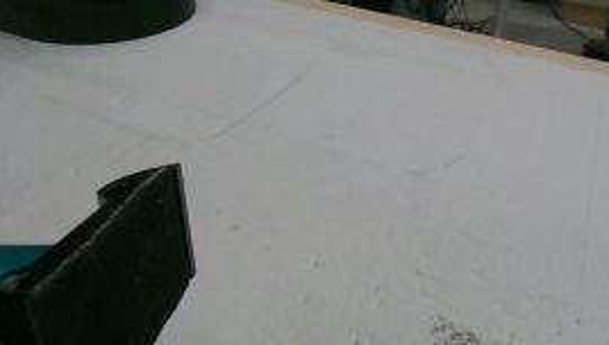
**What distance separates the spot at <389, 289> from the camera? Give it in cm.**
The camera is 20 centimetres from the spot at <389, 289>.

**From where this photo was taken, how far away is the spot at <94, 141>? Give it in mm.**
Close to 292 millimetres.

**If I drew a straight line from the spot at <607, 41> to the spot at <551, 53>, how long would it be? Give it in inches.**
~31 inches

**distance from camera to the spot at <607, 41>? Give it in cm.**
It's 105 centimetres away.

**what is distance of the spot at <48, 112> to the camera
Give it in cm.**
Roughly 32 centimetres.

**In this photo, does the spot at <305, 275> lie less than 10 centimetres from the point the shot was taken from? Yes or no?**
no

